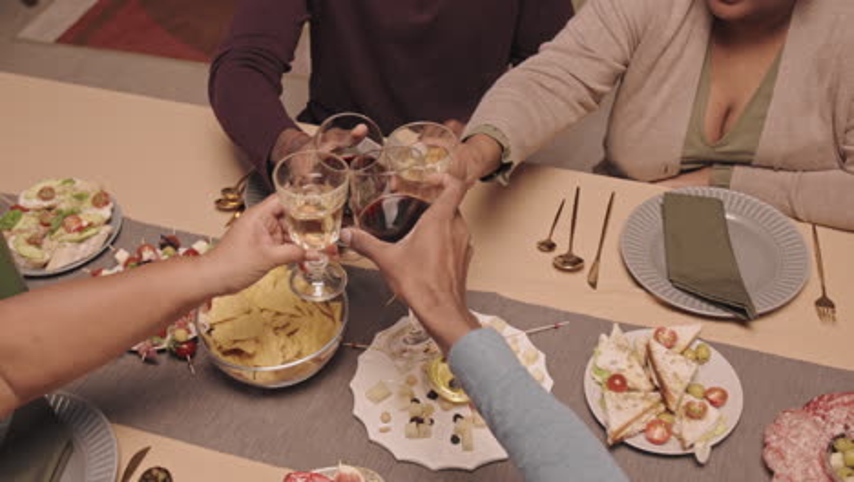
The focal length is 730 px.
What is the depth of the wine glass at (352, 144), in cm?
131.8
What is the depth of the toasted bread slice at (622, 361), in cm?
117.4
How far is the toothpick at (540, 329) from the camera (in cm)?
125.3
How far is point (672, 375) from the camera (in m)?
1.137
